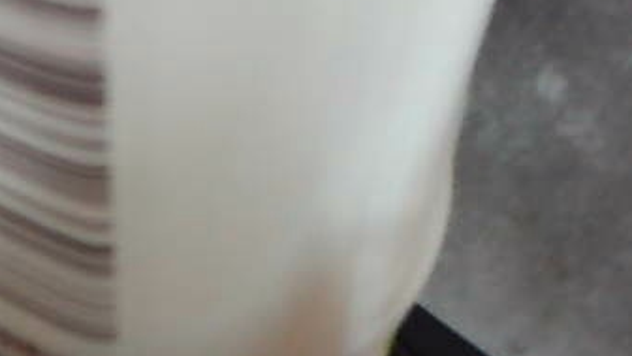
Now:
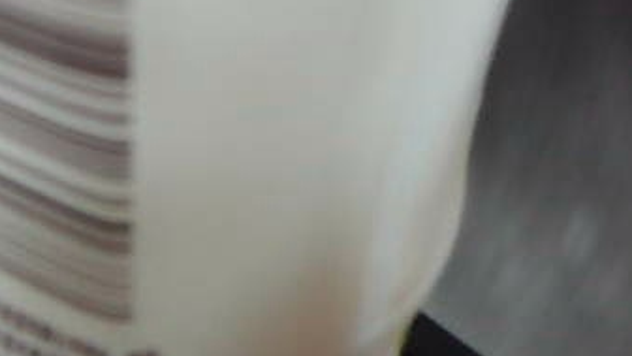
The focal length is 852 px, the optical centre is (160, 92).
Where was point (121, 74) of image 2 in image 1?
moved
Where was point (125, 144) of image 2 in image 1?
moved
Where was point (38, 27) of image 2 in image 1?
moved
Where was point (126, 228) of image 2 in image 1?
moved
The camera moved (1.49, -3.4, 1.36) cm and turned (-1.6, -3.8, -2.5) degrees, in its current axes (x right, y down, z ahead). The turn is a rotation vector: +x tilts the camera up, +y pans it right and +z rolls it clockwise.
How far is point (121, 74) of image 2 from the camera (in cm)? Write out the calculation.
Match in image 1: it moved, so can't triangulate
Depth ≈ 8.1 cm
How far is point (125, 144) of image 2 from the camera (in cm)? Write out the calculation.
Match in image 1: it moved, so can't triangulate
Depth ≈ 8.1 cm
